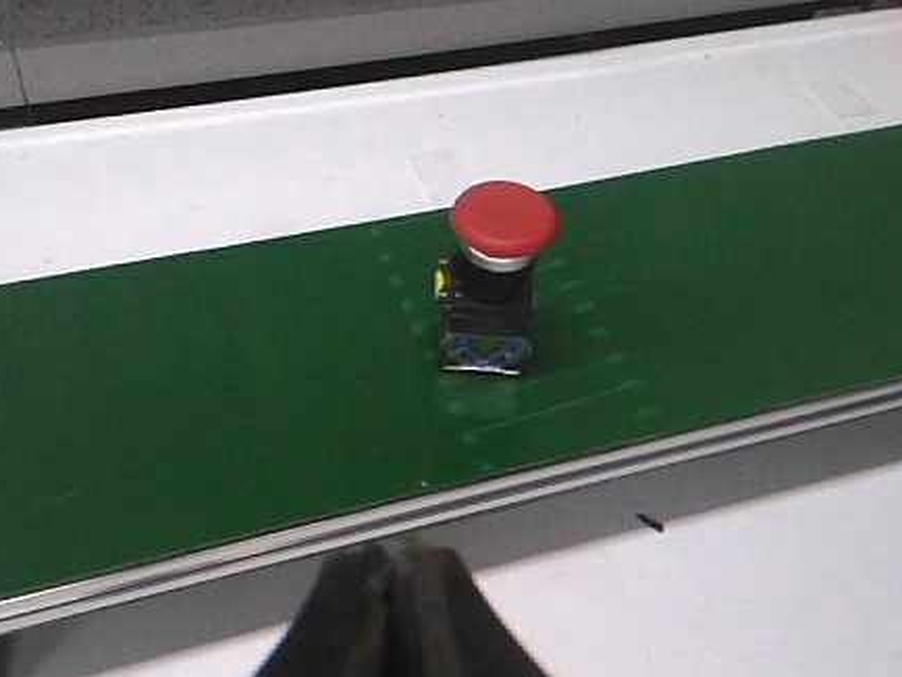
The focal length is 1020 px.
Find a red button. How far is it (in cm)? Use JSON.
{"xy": [501, 217], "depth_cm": 36.4}
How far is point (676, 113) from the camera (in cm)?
64.7
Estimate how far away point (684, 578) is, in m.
0.434
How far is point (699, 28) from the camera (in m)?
0.704
